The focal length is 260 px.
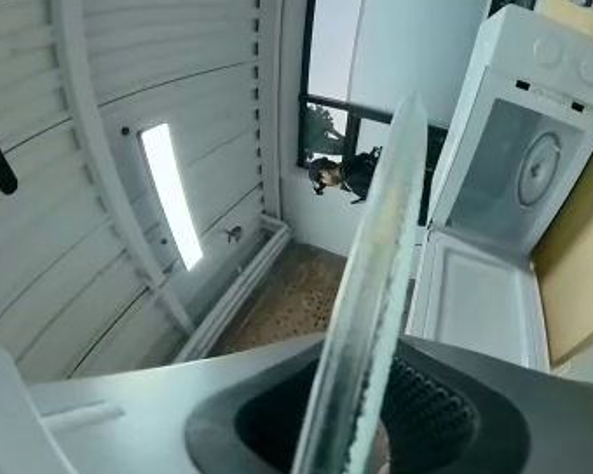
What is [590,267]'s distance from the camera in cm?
23.7

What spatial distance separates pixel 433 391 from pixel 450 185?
1.436 feet

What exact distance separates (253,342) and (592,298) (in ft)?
10.057

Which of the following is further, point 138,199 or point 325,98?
point 325,98

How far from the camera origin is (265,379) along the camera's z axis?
0.244ft

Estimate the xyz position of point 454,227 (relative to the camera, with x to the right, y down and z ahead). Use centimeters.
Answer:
(31.5, -1.5, 46.7)

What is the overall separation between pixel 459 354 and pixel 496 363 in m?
0.013

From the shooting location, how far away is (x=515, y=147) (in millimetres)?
477

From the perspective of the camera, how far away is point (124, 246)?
1.904 meters

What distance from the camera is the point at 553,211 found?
33.3 cm

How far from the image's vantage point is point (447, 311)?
36.2 centimetres

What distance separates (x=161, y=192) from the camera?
164.1 cm

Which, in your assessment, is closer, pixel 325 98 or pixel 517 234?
pixel 517 234

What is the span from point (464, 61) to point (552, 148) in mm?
2151

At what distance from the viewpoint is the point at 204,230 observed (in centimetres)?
268.5

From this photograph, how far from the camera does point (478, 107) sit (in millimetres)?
309

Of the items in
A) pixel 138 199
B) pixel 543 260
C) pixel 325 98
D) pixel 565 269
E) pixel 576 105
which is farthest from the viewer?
pixel 325 98

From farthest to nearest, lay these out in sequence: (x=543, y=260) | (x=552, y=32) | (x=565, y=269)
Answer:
1. (x=543, y=260)
2. (x=565, y=269)
3. (x=552, y=32)

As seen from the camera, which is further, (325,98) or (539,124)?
(325,98)

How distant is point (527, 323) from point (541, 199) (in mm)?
245

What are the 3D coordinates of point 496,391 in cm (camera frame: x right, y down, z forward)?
(5.1, 4.5, 5.4)

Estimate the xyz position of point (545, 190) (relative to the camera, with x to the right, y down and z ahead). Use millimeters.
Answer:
(465, -81, 353)

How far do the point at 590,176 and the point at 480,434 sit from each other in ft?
1.658
